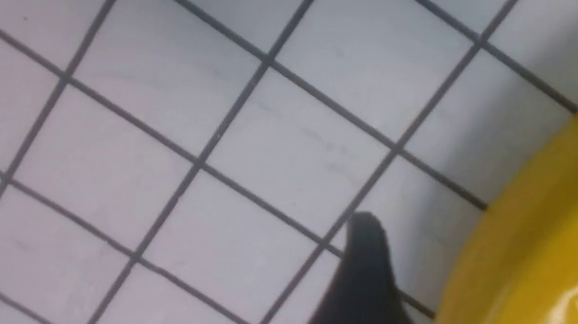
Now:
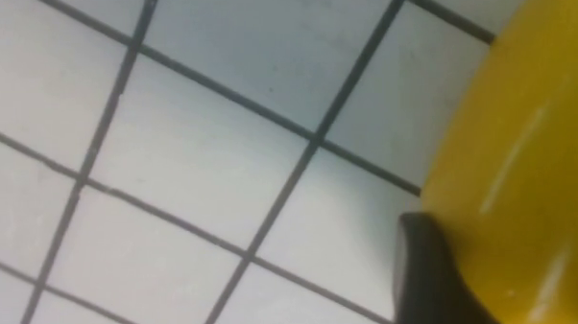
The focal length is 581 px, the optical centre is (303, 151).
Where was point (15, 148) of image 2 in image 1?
[86, 228]
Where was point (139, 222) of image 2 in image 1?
[174, 296]
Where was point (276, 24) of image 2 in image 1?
[304, 158]
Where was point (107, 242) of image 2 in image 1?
[144, 310]
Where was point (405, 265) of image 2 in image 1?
on the gripper
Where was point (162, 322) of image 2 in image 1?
out of view
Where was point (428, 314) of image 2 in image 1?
on the gripper
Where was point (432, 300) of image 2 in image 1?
on the gripper
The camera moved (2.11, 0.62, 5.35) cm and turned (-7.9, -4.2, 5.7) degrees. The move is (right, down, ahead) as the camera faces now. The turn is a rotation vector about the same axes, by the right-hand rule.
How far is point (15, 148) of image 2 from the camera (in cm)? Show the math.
Same point in image 1: (86, 228)
Lens distortion: small
Corrected for the turn = (86, 228) rotated by (7.9, 4.2, -5.7) degrees = (140, 165)
Shift in x = 140 - 15 = 125 px
Pixels from centre = 140 - 303 = -163 px
Depth = (focal length * move right - pixels from centre * move ahead) / shift = (581 * 2.11 - (-163) * 5.35) / 125 = (1225.91 - (-872.05)) / 125 = 2097.96 / 125 = 16.8 cm
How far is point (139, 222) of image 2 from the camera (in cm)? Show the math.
Same point in image 1: (174, 296)
Lens distortion: small
Corrected for the turn = (174, 296) rotated by (7.9, 4.2, -5.7) degrees = (231, 222)
Shift in x = 231 - 139 = 92 px
Pixels from centre = 231 - 303 = -72 px
Depth = (focal length * move right - pixels from centre * move ahead) / shift = (581 * 2.11 - (-72) * 5.35) / 92 = (1225.91 - (-385.2)) / 92 = 1611.11 / 92 = 17.5 cm
